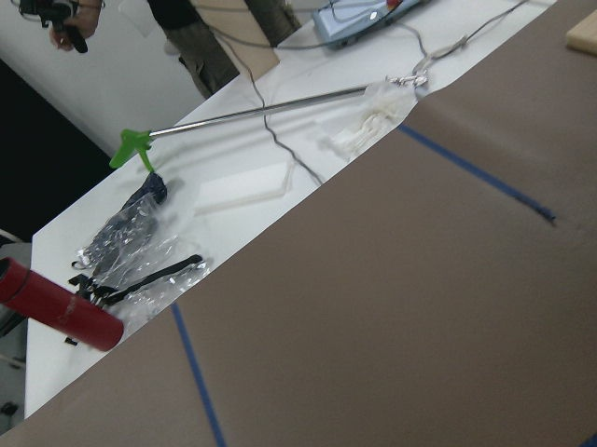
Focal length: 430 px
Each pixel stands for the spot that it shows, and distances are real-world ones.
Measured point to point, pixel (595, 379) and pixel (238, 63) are 993 millimeters apart.
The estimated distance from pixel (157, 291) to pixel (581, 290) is 628 millimeters.
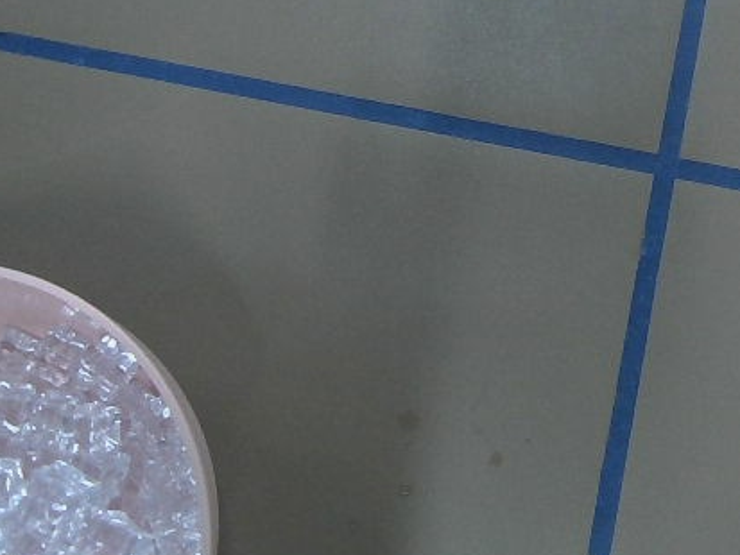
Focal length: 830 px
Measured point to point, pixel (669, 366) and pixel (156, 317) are 242 millimeters apart.
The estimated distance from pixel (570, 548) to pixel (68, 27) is 348 millimeters.
